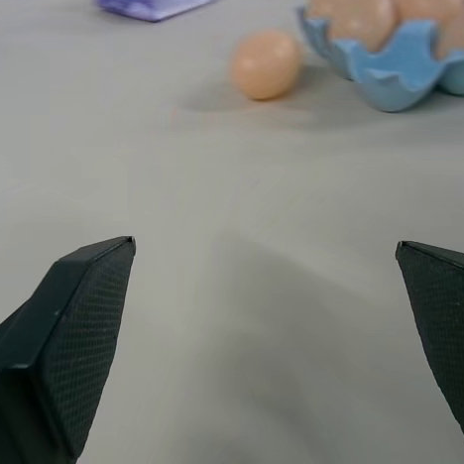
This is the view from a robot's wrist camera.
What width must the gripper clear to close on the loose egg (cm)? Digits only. 4.6
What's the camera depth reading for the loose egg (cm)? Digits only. 23.0
